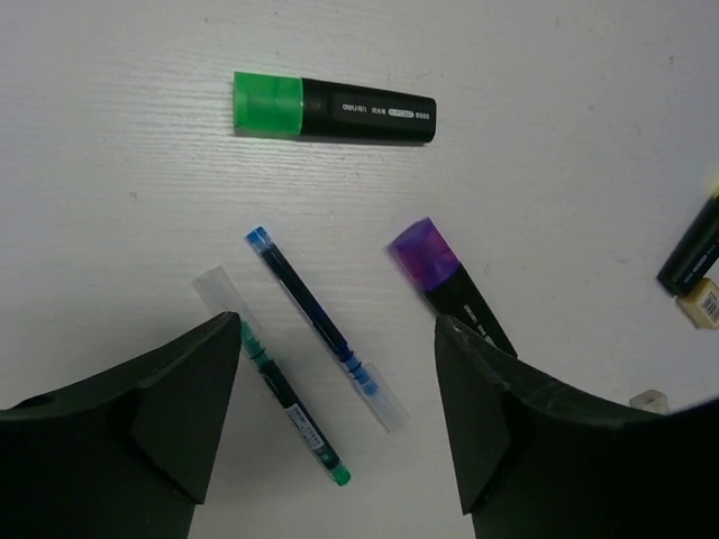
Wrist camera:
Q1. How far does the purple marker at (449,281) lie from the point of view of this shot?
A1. 24.3 centimetres or so.

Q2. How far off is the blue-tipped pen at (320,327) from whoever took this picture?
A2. Roughly 23.6 centimetres from the viewpoint.

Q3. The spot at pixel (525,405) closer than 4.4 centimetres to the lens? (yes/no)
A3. No

